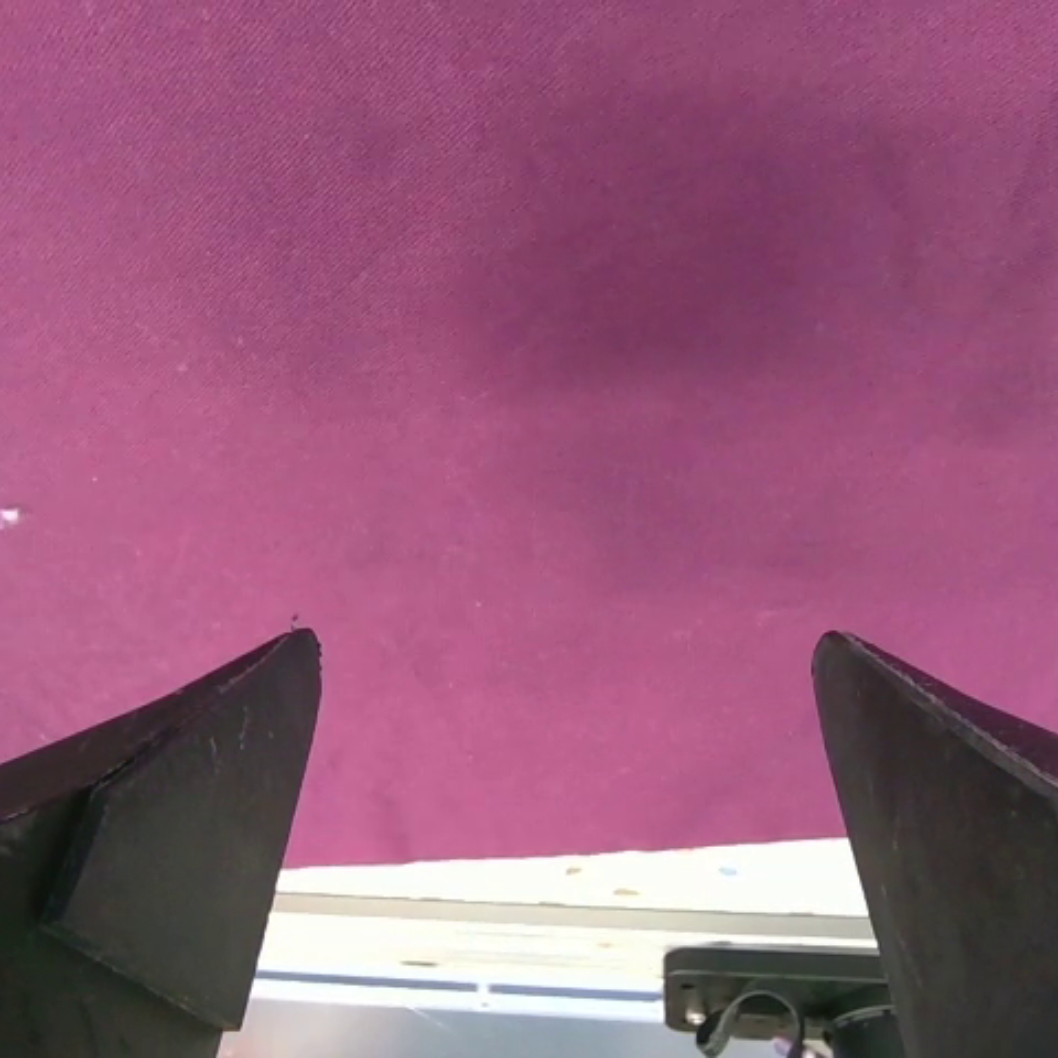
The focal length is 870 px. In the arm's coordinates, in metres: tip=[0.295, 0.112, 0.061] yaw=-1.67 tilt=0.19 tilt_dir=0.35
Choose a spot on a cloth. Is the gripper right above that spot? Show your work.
Cloth: pixel (578, 353)
Spot straight below the gripper: (586, 473)
Gap right in the image ≈ -0.001 m
Gap up in the image ≈ 0.029 m
Image right, in the arm's axes = (cos(yaw), sin(yaw)) = (cos(-1.67), sin(-1.67)) = (-0.099, -0.995)
Image up, in the arm's axes = (-sin(yaw), cos(yaw)) = (0.995, -0.099)
Move = gap right × image right + gap up × image up = -0.001 × (-0.099, -0.995) + 0.029 × (0.995, -0.099) = (0.029, -0.002) m
New position = tip + move = (0.295, 0.112) + (0.029, -0.002) = (0.324, 0.110) m
Distance to move = √(0.029² + (-0.002)²) = 0.029 m
Lined up (within 0.02 m)? 0.029 ≥ 0.02, so no
